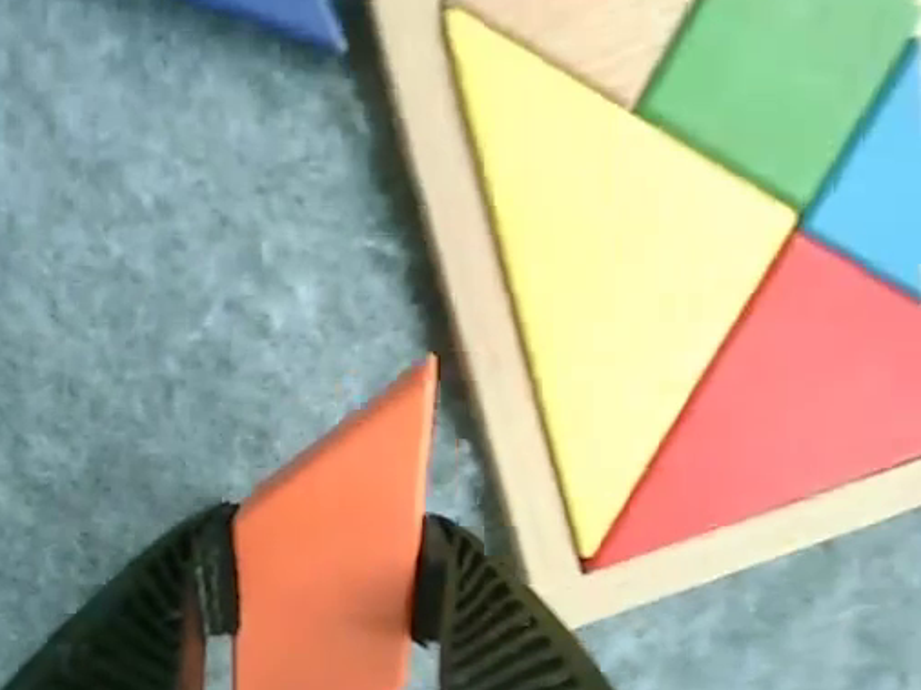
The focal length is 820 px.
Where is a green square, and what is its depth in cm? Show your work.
Location: (785, 51)
Edges: (696, 6), (868, 109)
Span in the image = sqrt((868 - 696)^2 + (109 - 6)^2) = 200 px
Actual span: about 3.4 cm
Distance from the camera = focal length * actual span / span in the image = 820 * 3.4 / 200 = 13.9 cm
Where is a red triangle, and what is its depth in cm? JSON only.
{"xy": [805, 406], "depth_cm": 14.7}
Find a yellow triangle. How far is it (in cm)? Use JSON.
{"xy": [639, 248], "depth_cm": 13.7}
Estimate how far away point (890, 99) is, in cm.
13.3
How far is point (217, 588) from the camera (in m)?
0.112
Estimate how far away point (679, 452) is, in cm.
14.7
